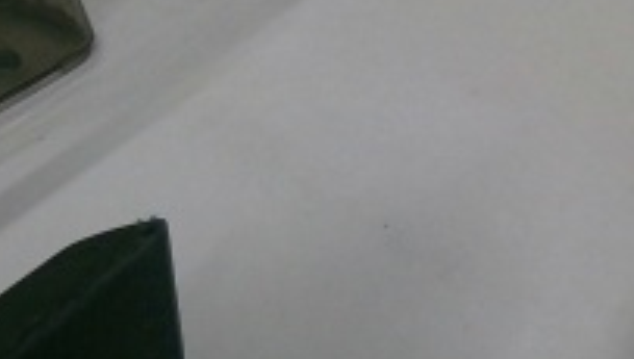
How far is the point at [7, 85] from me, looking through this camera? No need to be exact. about 19 centimetres
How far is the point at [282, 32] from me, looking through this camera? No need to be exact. about 20 centimetres
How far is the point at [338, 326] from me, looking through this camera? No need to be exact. about 14 centimetres
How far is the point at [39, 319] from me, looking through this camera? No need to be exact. about 7 centimetres
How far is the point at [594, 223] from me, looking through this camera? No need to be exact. about 15 centimetres
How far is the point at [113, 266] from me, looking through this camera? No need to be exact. about 8 centimetres
